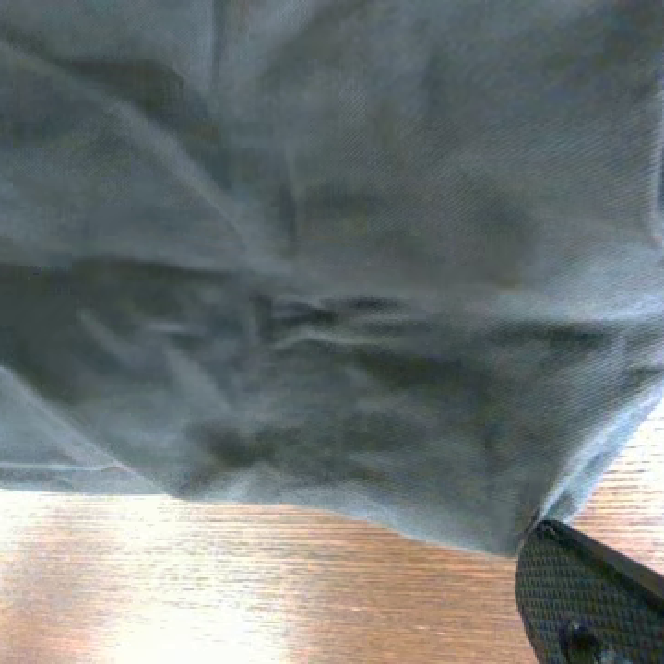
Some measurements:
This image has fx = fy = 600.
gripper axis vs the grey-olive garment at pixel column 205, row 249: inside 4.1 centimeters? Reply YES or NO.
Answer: YES
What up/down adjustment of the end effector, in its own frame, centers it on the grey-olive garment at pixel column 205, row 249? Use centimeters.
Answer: 3 up
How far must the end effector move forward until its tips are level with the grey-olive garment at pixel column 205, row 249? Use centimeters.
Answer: 7
